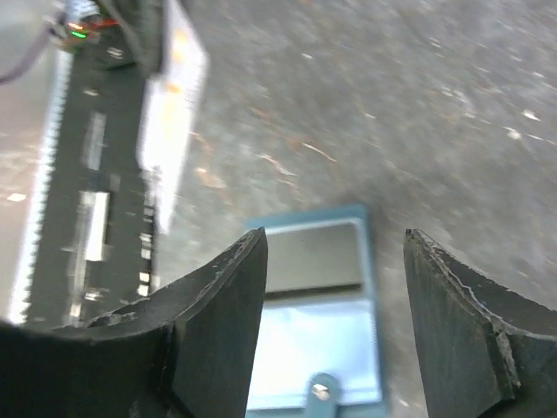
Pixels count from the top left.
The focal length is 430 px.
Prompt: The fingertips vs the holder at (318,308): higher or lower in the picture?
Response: higher

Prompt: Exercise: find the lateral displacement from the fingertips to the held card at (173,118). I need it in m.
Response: 0.061 meters to the left

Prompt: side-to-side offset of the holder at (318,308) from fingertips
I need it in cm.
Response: 1.5 centimeters to the left

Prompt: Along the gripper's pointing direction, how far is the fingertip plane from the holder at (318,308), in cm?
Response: approx. 5.7 centimeters

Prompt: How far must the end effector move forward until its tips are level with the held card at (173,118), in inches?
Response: approx. 1.6 inches

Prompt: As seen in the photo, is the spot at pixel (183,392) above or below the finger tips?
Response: below

